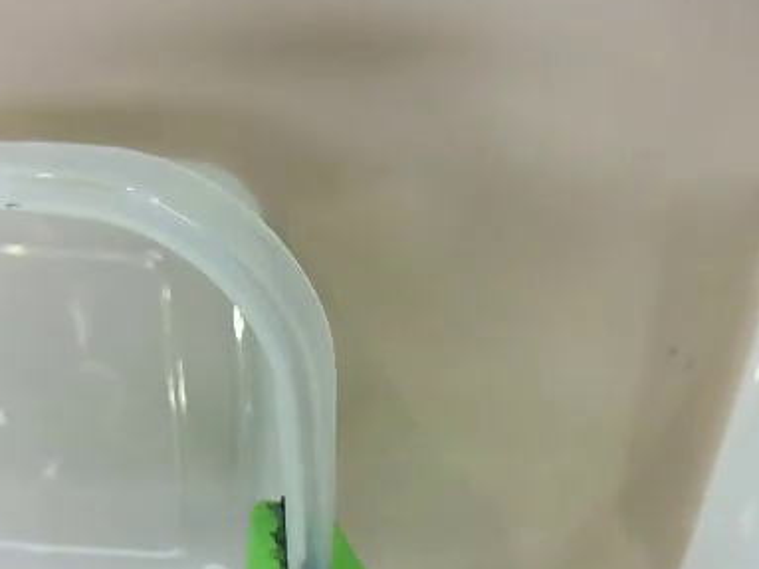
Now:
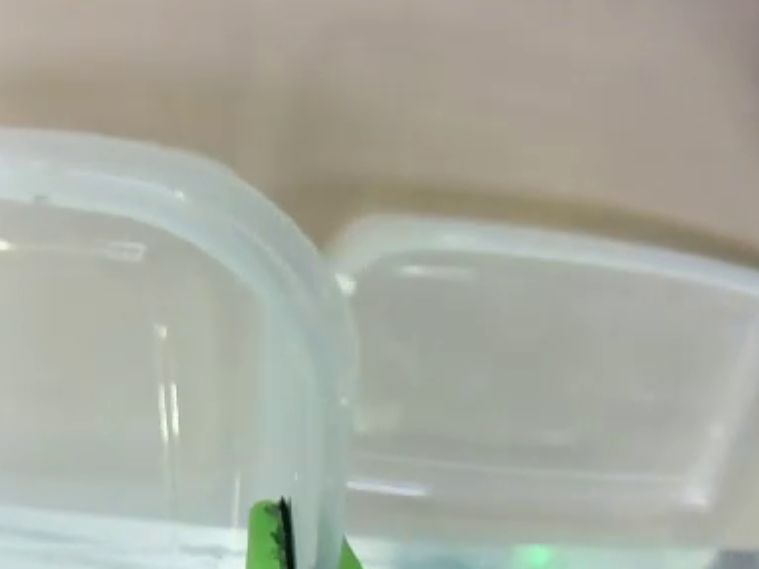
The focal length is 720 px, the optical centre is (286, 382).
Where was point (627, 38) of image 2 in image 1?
out of view
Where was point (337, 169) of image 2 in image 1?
out of view
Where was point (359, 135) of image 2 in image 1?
out of view
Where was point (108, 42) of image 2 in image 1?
out of view
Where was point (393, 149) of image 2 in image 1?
out of view
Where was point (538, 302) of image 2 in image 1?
out of view
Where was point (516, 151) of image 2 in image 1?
out of view
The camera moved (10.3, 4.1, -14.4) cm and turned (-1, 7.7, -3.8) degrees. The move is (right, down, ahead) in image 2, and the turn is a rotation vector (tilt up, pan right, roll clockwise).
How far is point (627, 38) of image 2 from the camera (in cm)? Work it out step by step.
Match in image 1: out of view, so can't triangulate
Estimated depth ≈ 29.8 cm
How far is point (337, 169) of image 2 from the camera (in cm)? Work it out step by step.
Match in image 1: out of view, so can't triangulate
Estimated depth ≈ 33.1 cm
